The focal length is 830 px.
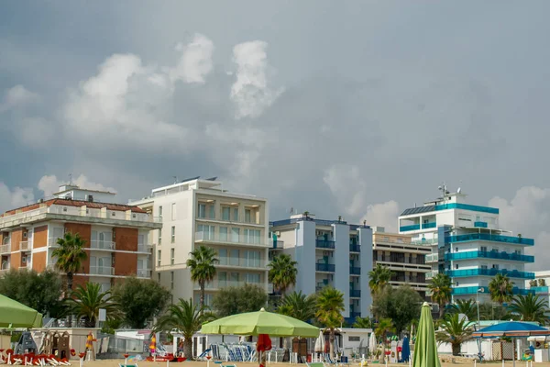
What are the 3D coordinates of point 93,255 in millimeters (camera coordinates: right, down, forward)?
(-16635, 6612, 76375)

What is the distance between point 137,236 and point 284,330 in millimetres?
59375

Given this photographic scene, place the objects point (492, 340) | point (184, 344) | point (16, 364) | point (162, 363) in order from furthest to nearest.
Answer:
point (492, 340)
point (184, 344)
point (162, 363)
point (16, 364)

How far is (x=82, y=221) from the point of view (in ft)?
248

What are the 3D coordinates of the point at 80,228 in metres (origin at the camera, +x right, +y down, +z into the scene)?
(-17.74, 4.13, 75.69)

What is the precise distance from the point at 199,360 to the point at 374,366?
13259mm

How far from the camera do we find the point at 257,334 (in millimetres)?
21875

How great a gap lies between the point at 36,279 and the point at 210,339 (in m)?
15.9

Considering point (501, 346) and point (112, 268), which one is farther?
point (112, 268)

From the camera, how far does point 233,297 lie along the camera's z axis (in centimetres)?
7800

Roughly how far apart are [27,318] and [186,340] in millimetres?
41524

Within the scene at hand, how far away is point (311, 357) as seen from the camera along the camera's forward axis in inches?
2175

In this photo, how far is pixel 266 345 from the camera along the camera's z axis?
23.1m

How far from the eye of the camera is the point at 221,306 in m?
77.3

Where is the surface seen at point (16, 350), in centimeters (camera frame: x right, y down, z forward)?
(-1393, 898, 4488)

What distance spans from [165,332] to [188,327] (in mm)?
14477

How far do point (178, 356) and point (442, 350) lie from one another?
98.5 ft

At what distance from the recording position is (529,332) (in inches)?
1410

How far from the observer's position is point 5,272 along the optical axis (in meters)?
69.7

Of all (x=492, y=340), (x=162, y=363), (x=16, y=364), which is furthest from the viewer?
(x=492, y=340)

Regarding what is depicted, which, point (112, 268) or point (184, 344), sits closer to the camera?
point (184, 344)

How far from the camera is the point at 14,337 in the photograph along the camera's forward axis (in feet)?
187

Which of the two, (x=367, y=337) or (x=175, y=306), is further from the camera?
(x=367, y=337)
